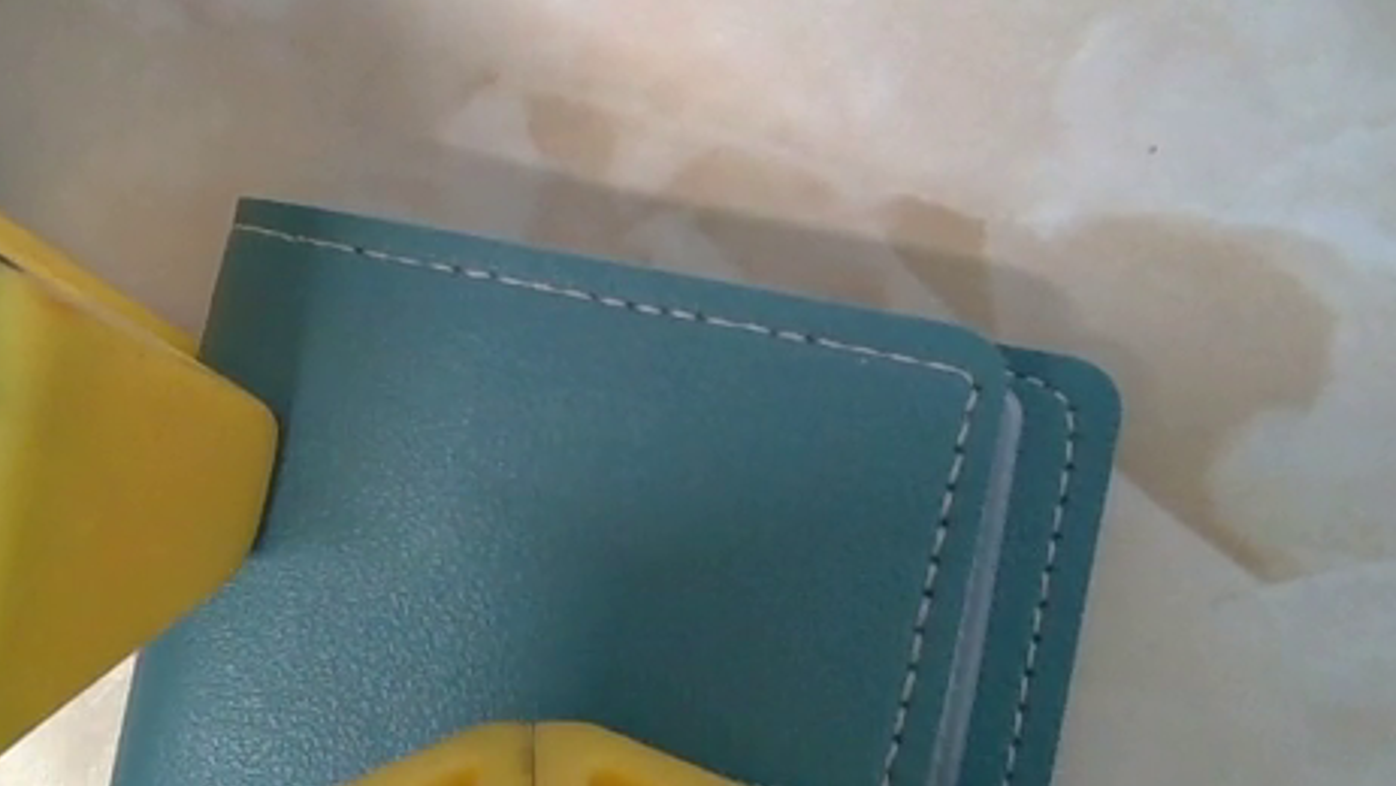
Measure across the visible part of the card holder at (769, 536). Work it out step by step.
Real size ~ 6.9 cm
Edges: (251, 554), (1070, 652)
Size in the image = sqrt((1070 - 251)**2 + (652 - 554)**2) = 825 px
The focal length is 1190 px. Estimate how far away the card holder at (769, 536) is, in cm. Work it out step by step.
Depth = focal length * real size / size in the image = 1190 * 6.9 / 825 = 10.0 cm
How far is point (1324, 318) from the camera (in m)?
0.103
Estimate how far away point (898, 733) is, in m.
0.094
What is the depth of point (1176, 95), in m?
0.107
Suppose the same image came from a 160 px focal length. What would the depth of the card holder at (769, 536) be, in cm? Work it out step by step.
Depth = focal length * real size / size in the image = 160 * 6.9 / 825 = 1.3 cm
